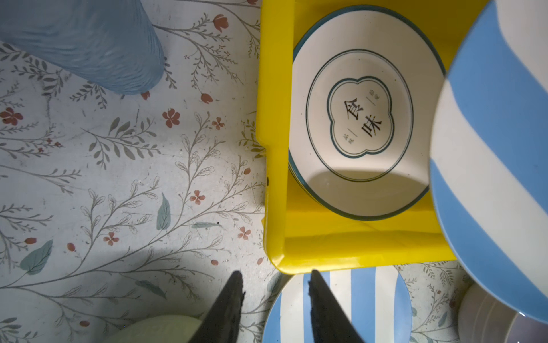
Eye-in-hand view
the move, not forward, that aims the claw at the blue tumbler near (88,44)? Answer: Left 100 mm / up 99 mm
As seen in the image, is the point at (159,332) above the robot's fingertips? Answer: No
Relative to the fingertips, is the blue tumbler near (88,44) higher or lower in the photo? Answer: Higher
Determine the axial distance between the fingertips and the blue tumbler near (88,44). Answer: Approx. 64 mm
